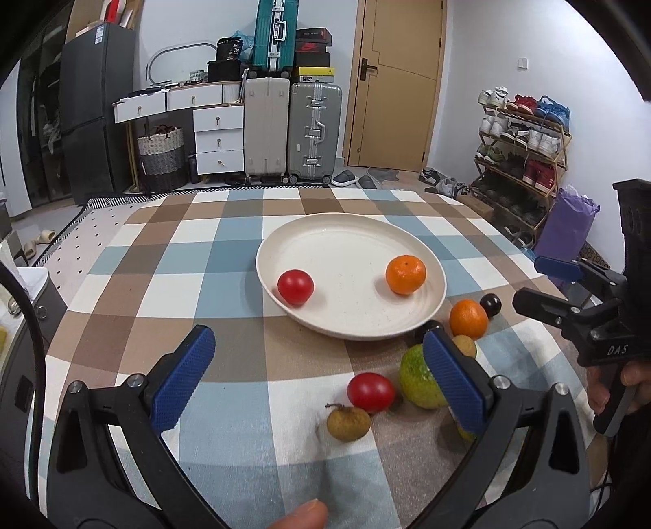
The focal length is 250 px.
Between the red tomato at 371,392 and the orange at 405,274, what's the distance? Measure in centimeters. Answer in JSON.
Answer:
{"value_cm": 13.7}
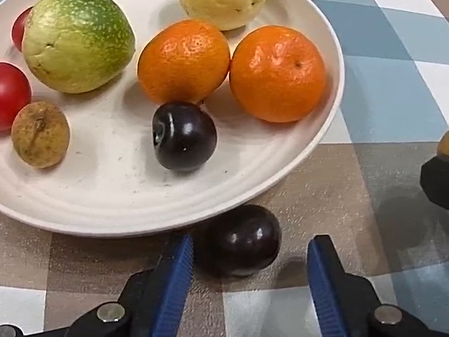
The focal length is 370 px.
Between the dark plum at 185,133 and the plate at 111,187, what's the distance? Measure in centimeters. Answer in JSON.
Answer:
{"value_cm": 4.2}
